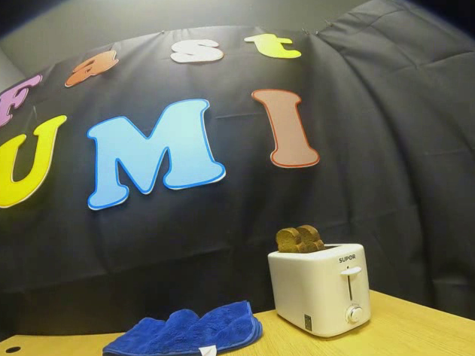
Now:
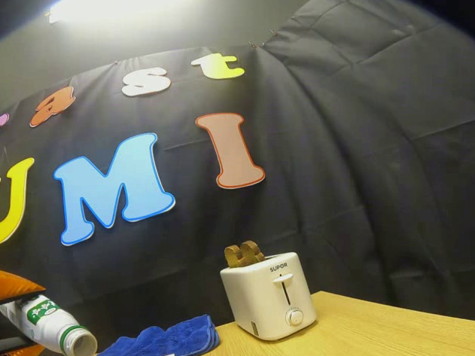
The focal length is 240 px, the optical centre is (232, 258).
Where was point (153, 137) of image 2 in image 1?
[204, 103]
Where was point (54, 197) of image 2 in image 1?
[85, 156]
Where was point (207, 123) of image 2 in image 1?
[263, 97]
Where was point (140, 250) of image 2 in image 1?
[179, 222]
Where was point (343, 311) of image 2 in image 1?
[395, 312]
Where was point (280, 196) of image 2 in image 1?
[333, 183]
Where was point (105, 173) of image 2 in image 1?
[147, 135]
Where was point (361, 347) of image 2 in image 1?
[425, 351]
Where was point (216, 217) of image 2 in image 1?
[265, 195]
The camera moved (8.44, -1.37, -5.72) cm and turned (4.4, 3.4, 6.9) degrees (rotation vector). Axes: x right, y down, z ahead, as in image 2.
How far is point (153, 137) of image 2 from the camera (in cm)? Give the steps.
Same point in image 1: (204, 103)
Lens distortion: too large to triangulate
Depth ≈ 69.0 cm
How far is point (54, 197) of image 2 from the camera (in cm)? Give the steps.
Same point in image 1: (85, 156)
Lens distortion: too large to triangulate
Depth ≈ 59.8 cm
